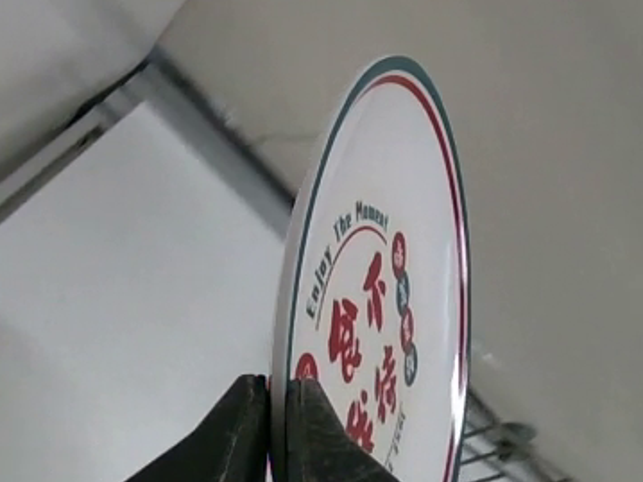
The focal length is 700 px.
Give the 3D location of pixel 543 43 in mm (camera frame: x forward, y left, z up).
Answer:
(452, -138, 121)

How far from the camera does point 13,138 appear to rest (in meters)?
0.413

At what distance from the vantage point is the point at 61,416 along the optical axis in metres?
0.359

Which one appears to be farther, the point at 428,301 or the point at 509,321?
the point at 509,321

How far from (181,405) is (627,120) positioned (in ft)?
1.095

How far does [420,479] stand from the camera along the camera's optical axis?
0.780ft

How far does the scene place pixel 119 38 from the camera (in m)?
0.443

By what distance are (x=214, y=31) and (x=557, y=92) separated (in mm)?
241

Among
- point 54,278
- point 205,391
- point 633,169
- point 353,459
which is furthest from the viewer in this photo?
point 633,169

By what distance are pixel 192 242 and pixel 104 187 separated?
6.9 centimetres

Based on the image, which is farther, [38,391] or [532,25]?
[532,25]

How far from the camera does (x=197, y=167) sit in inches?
20.47

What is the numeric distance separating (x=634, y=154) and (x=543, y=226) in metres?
0.080

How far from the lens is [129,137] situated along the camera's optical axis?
1.597 ft

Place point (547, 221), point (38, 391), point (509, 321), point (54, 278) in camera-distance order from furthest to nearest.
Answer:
point (509, 321) → point (547, 221) → point (54, 278) → point (38, 391)

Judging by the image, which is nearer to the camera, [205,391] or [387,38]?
[205,391]

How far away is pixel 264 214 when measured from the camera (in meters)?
0.544

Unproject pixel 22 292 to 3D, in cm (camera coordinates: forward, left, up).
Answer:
(37.7, 16.4, -2.8)

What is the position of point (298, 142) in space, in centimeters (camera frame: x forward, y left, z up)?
(54.5, 1.8, 7.4)

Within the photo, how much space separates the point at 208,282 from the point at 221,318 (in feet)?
0.087

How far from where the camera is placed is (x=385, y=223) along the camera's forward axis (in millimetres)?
207

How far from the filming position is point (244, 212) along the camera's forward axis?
533 millimetres

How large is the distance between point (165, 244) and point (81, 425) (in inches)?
5.53
